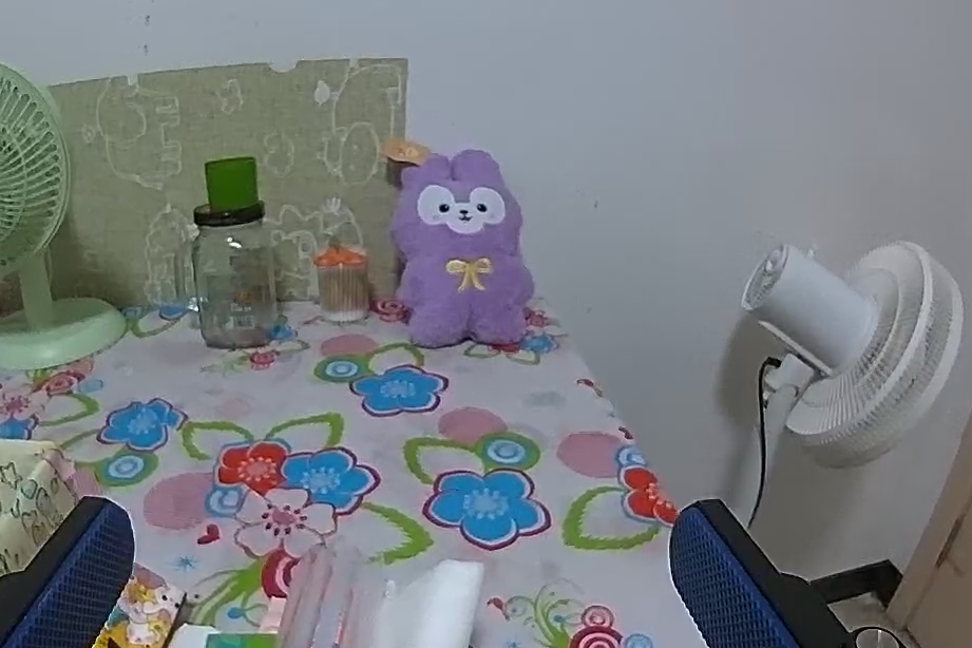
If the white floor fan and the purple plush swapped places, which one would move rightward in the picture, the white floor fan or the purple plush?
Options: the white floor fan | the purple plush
the purple plush
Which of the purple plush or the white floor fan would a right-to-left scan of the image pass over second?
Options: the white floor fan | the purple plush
the purple plush
